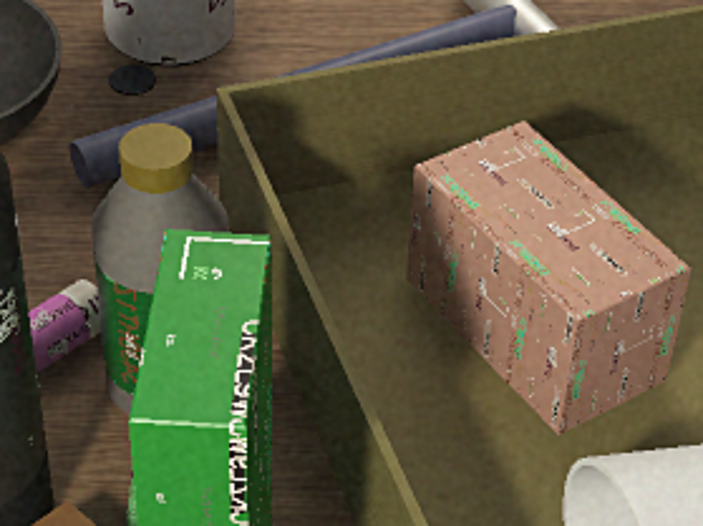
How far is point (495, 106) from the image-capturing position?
3.151 ft

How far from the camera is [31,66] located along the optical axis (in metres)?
0.997

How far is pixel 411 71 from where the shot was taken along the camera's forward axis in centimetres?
92.6

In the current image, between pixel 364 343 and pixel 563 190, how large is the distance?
12.0cm

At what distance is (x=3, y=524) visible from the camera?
0.756 metres

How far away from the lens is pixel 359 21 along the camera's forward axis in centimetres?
107.2

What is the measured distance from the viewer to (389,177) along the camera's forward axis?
38.03 inches

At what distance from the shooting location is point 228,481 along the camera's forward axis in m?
0.620

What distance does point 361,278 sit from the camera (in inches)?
35.77

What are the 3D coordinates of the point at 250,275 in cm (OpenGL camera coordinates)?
(-3.6, -0.5, -65.4)

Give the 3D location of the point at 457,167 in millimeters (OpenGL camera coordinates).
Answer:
(50, 45, -857)
